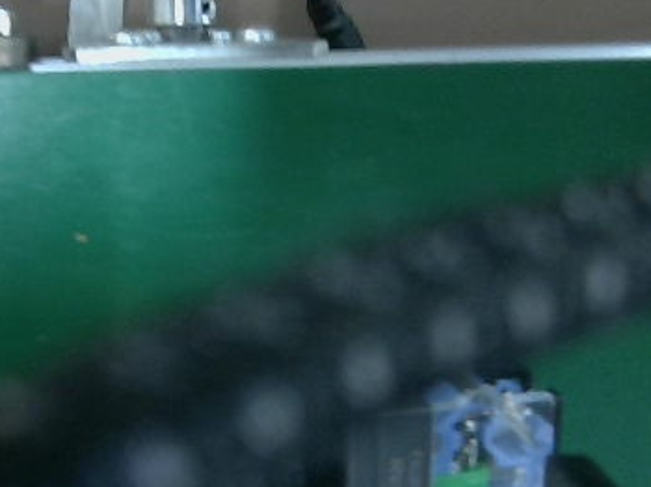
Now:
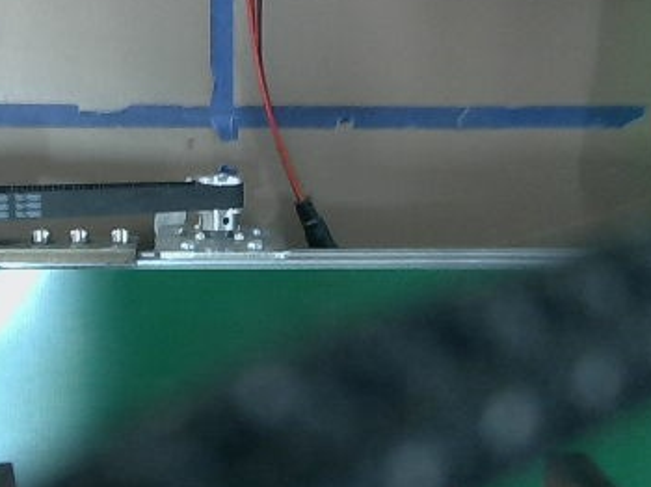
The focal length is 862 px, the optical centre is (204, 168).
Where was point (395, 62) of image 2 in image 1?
out of view
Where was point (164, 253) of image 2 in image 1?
[85, 53]
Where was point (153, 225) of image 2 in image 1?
[66, 15]
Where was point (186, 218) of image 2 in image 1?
[125, 0]
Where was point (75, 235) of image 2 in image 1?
out of view
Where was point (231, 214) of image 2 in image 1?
out of view
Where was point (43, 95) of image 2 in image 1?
out of view
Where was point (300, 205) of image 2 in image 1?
out of view
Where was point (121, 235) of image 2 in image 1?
out of view
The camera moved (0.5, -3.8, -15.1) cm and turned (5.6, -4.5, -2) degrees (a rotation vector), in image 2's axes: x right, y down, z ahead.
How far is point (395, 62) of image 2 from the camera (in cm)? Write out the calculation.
Match in image 1: out of view, so can't triangulate
Estimated depth: about 37.4 cm
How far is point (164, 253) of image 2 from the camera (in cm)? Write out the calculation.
Match in image 1: (85, 53)
Lens distortion: small
With the camera's turn undone = (85, 53) rotated by (-5.6, 4.5, 2) degrees = (157, 136)
Shift in y = 136 - 253 = -117 px
Pixels from centre = 136 - 168 = -32 px
Depth = (focal length * move down - pixels from centre * move ahead) / shift = (862 * (-3.8) - (-32) * (-15.1)) / (-117) = (-3275.6 - 483.2) / (-117) = -3758.8 / (-117) = 32.1 cm
